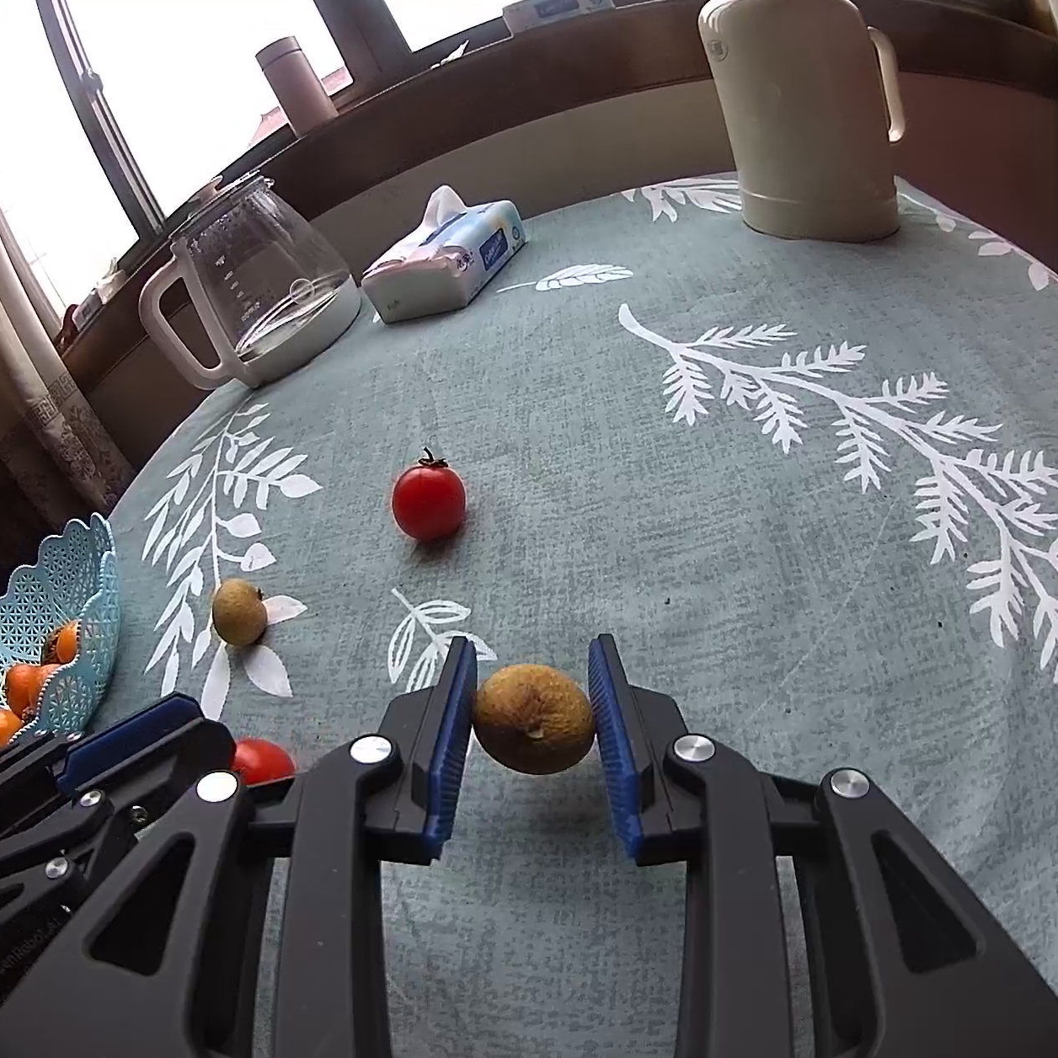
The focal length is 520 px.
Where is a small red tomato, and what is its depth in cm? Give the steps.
Location: (426, 497)
Edges: (403, 530), (455, 472)
Size in pixels = √((455 - 403)² + (530 - 472)²) = 78 px
Real size ≈ 3.0 cm
Depth = focal length · real size / size in pixels = 520 · 3.0 / 78 = 20.0 cm
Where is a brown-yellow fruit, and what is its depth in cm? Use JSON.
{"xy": [529, 713], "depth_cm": 10.6}
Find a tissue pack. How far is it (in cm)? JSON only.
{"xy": [440, 264], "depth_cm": 34.3}
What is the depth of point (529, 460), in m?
0.21
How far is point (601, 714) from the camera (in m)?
0.10
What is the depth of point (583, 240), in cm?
38.4
